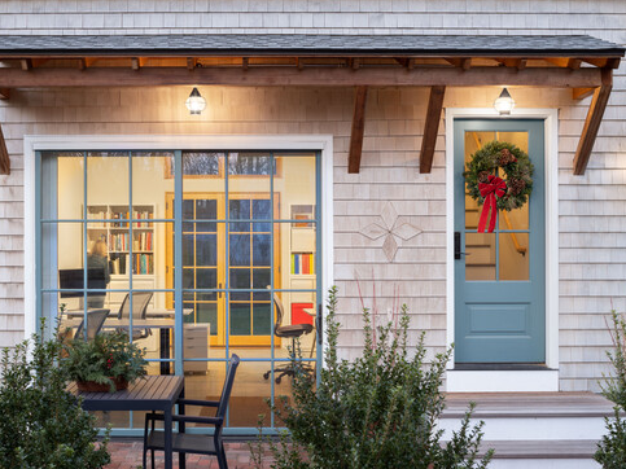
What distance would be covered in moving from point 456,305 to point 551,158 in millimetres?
1437

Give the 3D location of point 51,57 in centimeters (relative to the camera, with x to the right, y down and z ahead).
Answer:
(-187, -126, 448)

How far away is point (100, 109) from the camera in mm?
5176

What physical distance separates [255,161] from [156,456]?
2.45 meters

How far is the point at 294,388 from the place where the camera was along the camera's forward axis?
8.60 feet

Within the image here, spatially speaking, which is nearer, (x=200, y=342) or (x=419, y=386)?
(x=419, y=386)

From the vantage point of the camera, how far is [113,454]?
495 cm

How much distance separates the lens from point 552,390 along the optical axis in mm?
5420

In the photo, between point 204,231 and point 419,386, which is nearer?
point 419,386

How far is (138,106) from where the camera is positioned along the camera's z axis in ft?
17.1

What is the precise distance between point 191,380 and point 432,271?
216 cm

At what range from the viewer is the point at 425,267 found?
5.37 metres

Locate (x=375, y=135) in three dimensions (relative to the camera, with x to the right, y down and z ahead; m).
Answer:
(0.51, -0.81, 5.33)

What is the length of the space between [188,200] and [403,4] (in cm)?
240

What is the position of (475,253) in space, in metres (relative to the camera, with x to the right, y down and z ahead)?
(1.35, 0.15, 5.53)

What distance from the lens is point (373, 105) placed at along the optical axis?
5315 mm

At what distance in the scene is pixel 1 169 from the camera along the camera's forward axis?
16.5 ft

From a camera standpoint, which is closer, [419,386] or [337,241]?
[419,386]

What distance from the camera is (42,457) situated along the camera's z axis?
2353 mm

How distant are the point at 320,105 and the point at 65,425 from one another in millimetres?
3507

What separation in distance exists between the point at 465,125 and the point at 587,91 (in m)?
0.97
